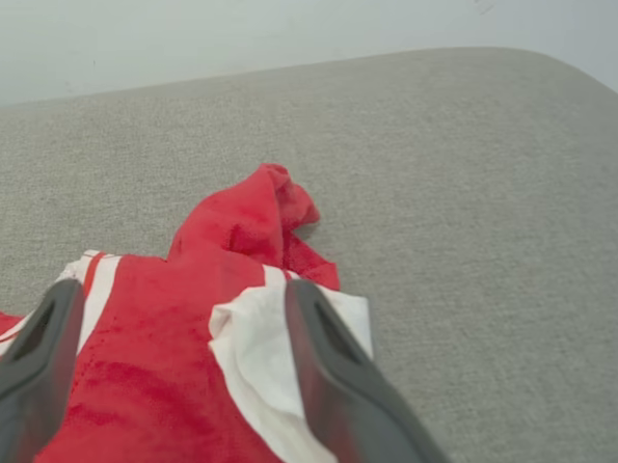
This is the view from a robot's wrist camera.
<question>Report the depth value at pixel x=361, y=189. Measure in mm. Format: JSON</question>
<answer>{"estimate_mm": 303}</answer>
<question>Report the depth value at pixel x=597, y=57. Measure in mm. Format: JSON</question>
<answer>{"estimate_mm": 714}</answer>
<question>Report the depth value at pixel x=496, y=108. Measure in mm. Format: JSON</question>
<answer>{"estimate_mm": 388}</answer>
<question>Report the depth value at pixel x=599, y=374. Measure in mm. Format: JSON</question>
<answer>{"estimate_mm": 228}</answer>
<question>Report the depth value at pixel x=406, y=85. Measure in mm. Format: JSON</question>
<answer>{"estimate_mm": 414}</answer>
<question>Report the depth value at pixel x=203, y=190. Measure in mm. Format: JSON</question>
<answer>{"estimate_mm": 293}</answer>
